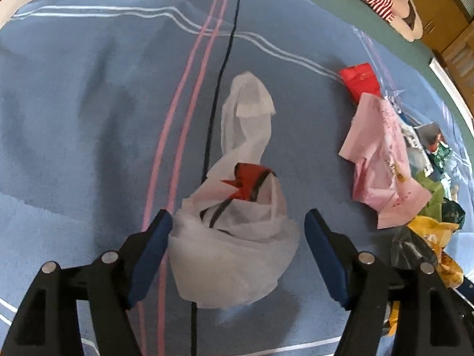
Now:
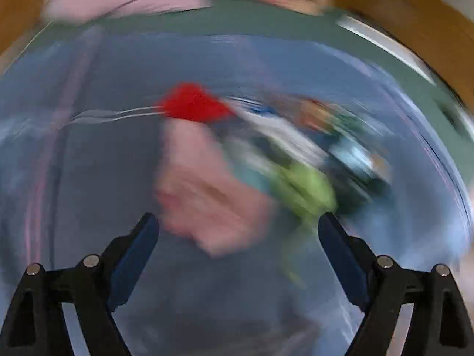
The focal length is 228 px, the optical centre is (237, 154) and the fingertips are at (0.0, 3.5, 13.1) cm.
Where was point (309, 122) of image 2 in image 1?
[424, 141]
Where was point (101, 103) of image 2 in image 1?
[262, 34]
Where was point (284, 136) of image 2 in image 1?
[415, 144]
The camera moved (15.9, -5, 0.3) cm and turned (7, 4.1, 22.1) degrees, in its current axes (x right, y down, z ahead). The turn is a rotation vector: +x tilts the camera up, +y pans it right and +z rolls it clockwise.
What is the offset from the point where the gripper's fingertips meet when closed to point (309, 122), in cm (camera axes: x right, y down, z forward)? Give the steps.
In image 1: (424, 141)
Lens distortion: too large to triangulate
Estimated depth ≈ 27.5 cm
Right of the camera ≈ 9.1 cm
Down from the camera ≈ -4.1 cm
Offset = (right, down, depth) - fingertips = (9.1, -4.1, 27.5) - (0.0, 3.5, 13.1) = (9.1, -7.6, 14.4) cm
Is that point where the fingertips would close? no
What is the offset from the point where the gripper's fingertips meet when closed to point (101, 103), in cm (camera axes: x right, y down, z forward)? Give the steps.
In image 1: (262, 34)
Lens distortion: too large to triangulate
Estimated depth ≈ 28.0 cm
Right of the camera ≈ -19.6 cm
Down from the camera ≈ -7.4 cm
Offset = (right, down, depth) - fingertips = (-19.6, -7.4, 28.0) - (0.0, 3.5, 13.1) = (-19.6, -10.9, 14.9) cm
Is that point where the fingertips would close? no
